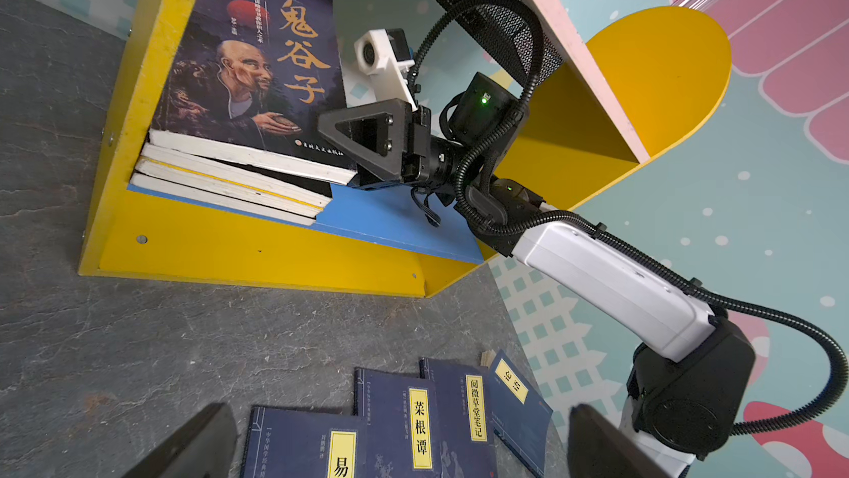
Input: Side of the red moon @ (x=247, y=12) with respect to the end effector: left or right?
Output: Confirmed: left.
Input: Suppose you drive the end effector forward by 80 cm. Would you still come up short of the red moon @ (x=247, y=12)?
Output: no
